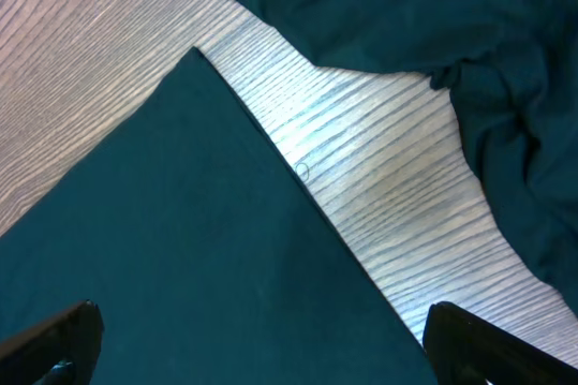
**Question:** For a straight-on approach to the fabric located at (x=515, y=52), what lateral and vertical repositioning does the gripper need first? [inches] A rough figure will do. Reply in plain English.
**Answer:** About 6 inches to the right and 2 inches up.

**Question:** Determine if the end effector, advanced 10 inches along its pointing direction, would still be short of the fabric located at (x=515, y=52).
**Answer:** no

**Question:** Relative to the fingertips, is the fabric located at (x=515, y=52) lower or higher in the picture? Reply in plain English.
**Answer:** In the picture, the fabric located at (x=515, y=52) appears higher than the fingertips.

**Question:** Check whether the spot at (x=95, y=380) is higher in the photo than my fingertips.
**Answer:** No.

